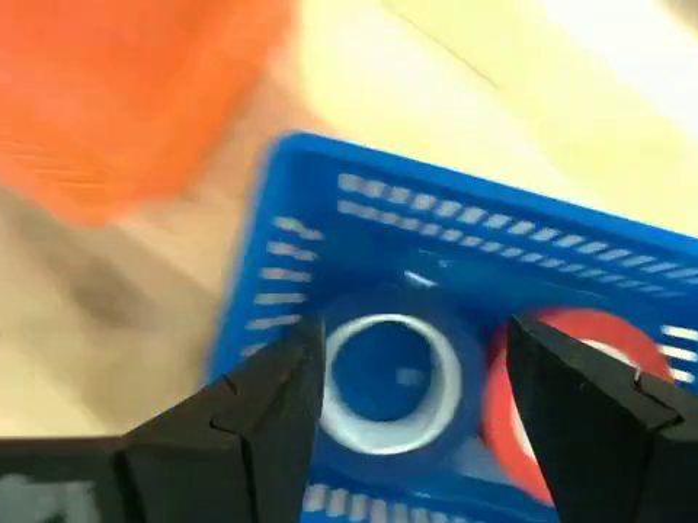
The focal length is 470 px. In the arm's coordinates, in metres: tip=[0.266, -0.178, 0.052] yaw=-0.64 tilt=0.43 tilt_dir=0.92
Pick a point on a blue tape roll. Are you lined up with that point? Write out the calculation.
Blue tape roll: at (391, 381)
Where the gripper would land: (414, 328)
Error right in the picture ≈ -0.007 m
Error up in the picture ≈ -0.020 m
Picture right, in the arm's axes = (cos(yaw), sin(yaw)) = (cos(-0.64), sin(-0.64)) = (0.802, -0.597)
Picture up, in the arm's axes = (-sin(yaw), cos(yaw)) = (0.597, 0.802)
Move = error right · picture right + error up · picture up = -0.007 · (0.802, -0.597) + (-0.020) · (0.597, 0.802) = (-0.018, -0.012) m
New position = tip + move = (0.266, -0.178) + (-0.018, -0.012) = (0.248, -0.190) m
Distance to move = √((-0.018)² + (-0.012)²) = 0.022 m
Lined up (within 0.02 m)? 0.022 ≥ 0.02, so no
